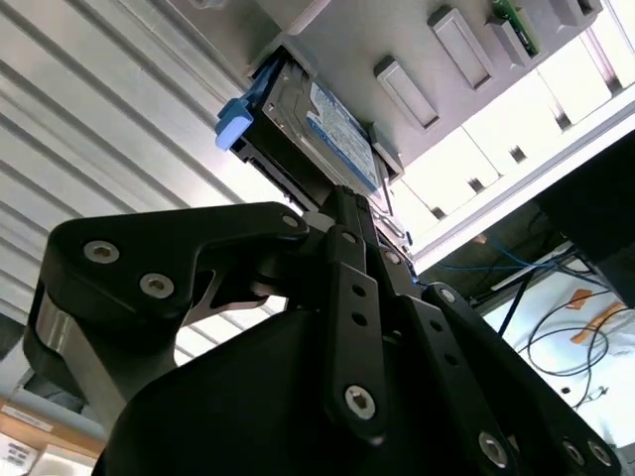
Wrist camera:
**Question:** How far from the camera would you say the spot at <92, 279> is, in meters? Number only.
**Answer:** 0.069

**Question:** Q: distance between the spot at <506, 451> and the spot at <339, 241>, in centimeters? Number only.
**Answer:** 6.5

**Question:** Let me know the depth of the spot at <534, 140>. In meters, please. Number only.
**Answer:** 0.313

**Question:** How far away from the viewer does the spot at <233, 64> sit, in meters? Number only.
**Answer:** 0.283

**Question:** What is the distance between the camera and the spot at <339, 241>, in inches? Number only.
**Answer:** 4.5

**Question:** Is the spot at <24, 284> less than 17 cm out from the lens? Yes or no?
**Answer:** no

